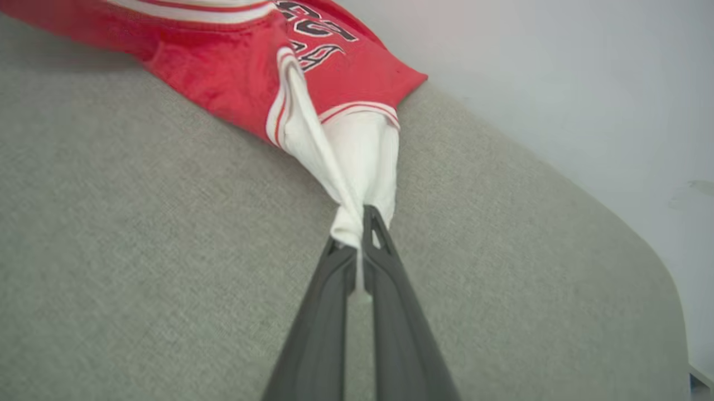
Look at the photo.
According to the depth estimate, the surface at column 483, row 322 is 18.7 cm from the camera.
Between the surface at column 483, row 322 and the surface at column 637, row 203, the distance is 44.8 cm.
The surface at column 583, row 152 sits 42.2 cm from the camera.
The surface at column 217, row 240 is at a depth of 16.4 cm.
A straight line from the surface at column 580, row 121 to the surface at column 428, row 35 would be 27.0 cm long.
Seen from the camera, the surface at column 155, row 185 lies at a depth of 16.9 cm.
